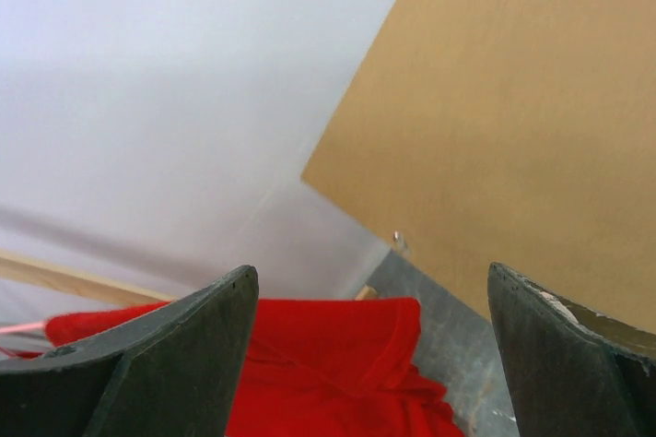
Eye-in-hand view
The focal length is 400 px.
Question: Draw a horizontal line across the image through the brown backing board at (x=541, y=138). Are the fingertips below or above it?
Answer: below

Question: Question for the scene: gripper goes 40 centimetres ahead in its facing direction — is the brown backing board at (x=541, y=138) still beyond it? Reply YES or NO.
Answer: NO

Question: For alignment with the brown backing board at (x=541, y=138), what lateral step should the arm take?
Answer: 12.0 centimetres to the right

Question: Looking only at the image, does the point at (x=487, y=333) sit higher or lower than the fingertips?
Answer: lower

